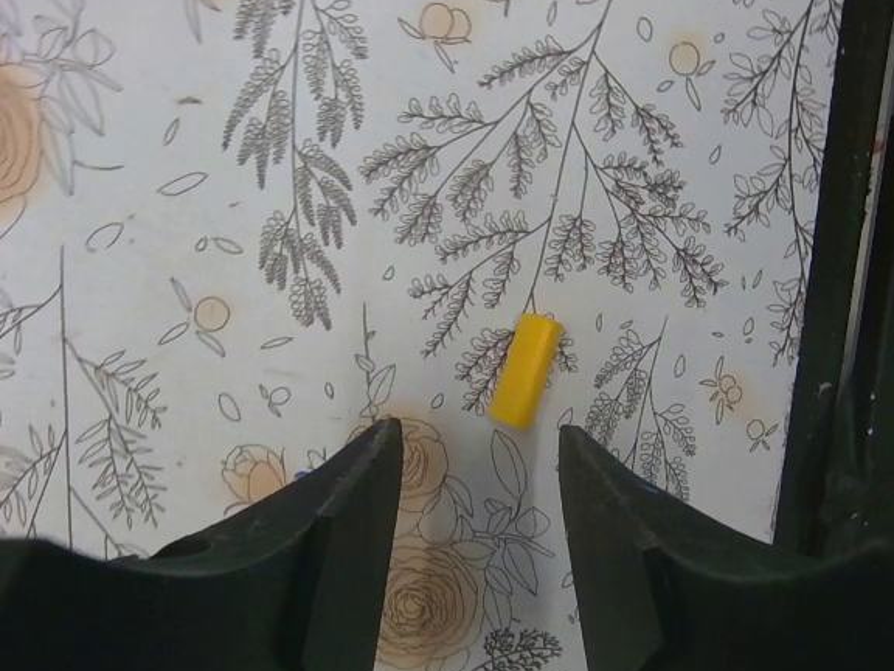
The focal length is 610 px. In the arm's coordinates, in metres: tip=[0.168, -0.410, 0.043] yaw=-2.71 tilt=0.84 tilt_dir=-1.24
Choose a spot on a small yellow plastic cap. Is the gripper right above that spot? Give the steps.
Small yellow plastic cap: at (519, 392)
Spot straight below the gripper: (471, 424)
Gap right in the picture ≈ 0.012 m
Gap up in the picture ≈ 0.010 m
Picture right, in the arm's axes = (cos(yaw), sin(yaw)) = (cos(-2.71), sin(-2.71)) = (-0.908, -0.418)
Picture up, in the arm's axes = (-sin(yaw), cos(yaw)) = (0.418, -0.908)
Move = gap right × picture right + gap up × picture up = 0.012 × (-0.908, -0.418) + 0.010 × (0.418, -0.908) = (-0.007, -0.014) m
Target = tip + move = (0.168, -0.410) + (-0.007, -0.014) = (0.161, -0.424) m
Length of the move = √((-0.007)² + (-0.014)²) = 0.016 m
Lined up (within 0.02 m)? 0.016 < 0.02, so yes
